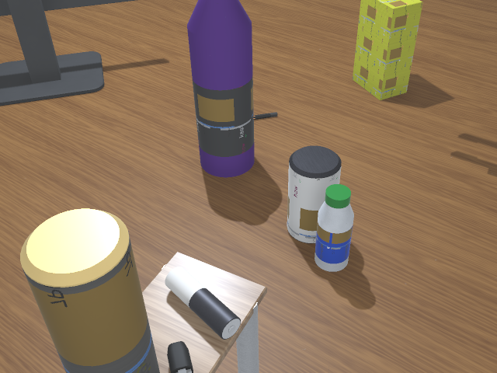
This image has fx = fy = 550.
Tell me the distance from the viewpoint to the box at pixel (386, 45).

Around 0.968 m

Tell me the distance from the viewpoint to the battery at pixel (203, 302).

Around 0.388 m

Tell me the distance from the viewpoint to the point at (132, 174).

Around 0.880 m

Tell me the distance from the viewpoint to the can at pixel (309, 189).

Around 0.688 m

Tell me the distance from the viewpoint to the point at (88, 254).

Around 0.265 m

Tell me the distance from the viewpoint to the bottle at pixel (334, 229).

Around 0.666 m

